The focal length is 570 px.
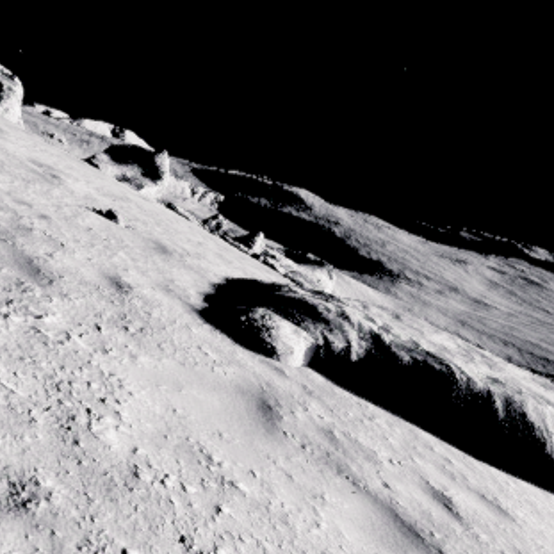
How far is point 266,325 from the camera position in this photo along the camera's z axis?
25.0 feet

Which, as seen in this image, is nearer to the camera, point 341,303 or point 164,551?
point 164,551

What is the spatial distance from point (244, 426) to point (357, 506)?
3.58 ft

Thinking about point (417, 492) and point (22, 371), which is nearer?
point (22, 371)

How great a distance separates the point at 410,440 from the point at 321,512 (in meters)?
3.10

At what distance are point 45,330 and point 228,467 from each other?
1.77 meters

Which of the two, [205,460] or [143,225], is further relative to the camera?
[143,225]

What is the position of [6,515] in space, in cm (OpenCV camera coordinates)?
(-110, 99, 281)

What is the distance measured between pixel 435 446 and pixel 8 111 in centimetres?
2133

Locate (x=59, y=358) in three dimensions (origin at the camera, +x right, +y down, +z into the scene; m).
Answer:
(-1.44, 0.54, 4.42)

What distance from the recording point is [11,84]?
23323 mm

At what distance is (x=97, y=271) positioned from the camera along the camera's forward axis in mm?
6989

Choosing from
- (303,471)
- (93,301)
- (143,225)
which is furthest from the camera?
(143,225)

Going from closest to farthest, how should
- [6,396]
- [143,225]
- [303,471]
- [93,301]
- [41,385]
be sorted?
[6,396] < [41,385] < [303,471] < [93,301] < [143,225]

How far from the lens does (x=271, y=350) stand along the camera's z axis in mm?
7223

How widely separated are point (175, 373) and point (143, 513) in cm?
205

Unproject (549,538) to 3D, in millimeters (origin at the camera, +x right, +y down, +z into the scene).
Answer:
(2999, 2847, 6064)

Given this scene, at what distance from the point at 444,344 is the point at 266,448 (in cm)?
1245

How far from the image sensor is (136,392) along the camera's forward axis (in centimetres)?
450

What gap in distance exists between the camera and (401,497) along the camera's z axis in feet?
16.9

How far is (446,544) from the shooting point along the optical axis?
4.68m

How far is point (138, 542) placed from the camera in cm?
302

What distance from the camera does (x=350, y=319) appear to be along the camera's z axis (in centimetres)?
881
